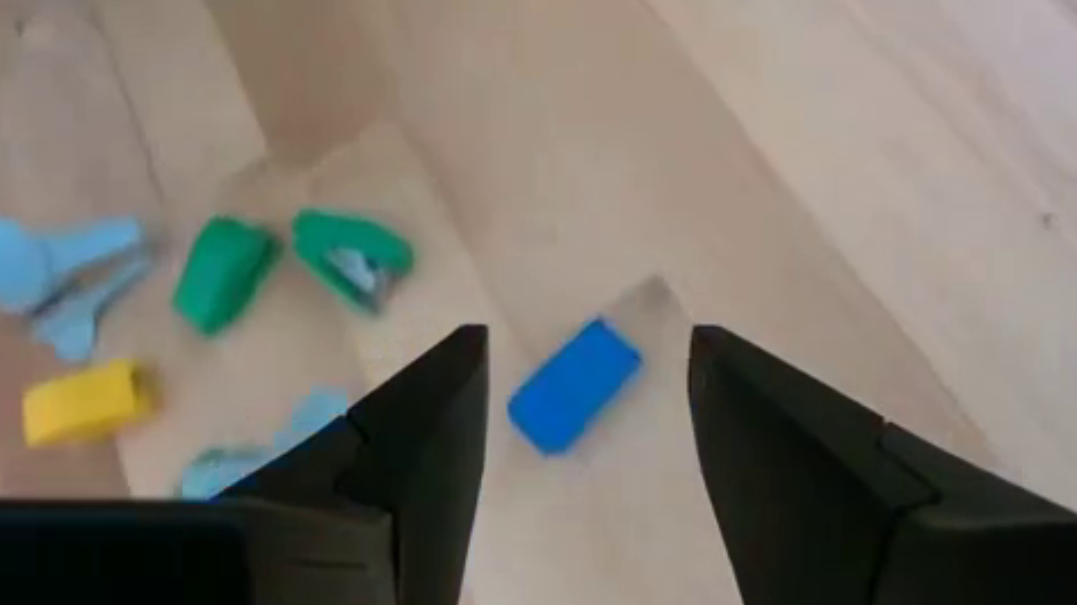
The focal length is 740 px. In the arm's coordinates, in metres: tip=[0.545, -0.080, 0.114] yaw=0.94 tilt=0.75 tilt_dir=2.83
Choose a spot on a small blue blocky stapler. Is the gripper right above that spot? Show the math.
Small blue blocky stapler: at (576, 384)
Where the gripper would land: (667, 428)
Gap right in the image ~ -0.021 m
Gap up in the image ~ 0.010 m
Image right, in the arm's axes = (cos(yaw), sin(yaw)) = (cos(0.94), sin(0.94)) = (0.590, 0.808)
Image up, in the arm's axes = (-sin(yaw), cos(yaw)) = (-0.808, 0.590)
Move = gap right * image right + gap up * image up = -0.021 * (0.590, 0.808) + 0.010 * (-0.808, 0.590) = (-0.020, -0.011) m
Goal = tip + move = (0.545, -0.080) + (-0.020, -0.011) = (0.525, -0.091) m
Distance to move = sqrt((-0.020)**2 + (-0.011)**2) = 0.023 m
Lined up (within 0.02 m)? 0.023 >= 0.02, so no
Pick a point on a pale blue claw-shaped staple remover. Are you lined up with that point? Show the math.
Pale blue claw-shaped staple remover: at (39, 259)
Where the gripper would land: (667, 428)
Gap right in the image ~ -0.193 m
Gap up in the image ~ 0.055 m
Image right, in the arm's axes = (cos(yaw), sin(yaw)) = (cos(0.94), sin(0.94)) = (0.590, 0.808)
Image up, in the arm's axes = (-sin(yaw), cos(yaw)) = (-0.808, 0.590)
Move = gap right * image right + gap up * image up = -0.193 * (0.590, 0.808) + 0.055 * (-0.808, 0.590) = (-0.158, -0.123) m
Goal = tip + move = (0.545, -0.080) + (-0.158, -0.123) = (0.387, -0.203) m
Distance to move = sqrt((-0.158)**2 + (-0.123)**2) = 0.200 m
Lined up (within 0.02 m)? 0.200 >= 0.02, so no
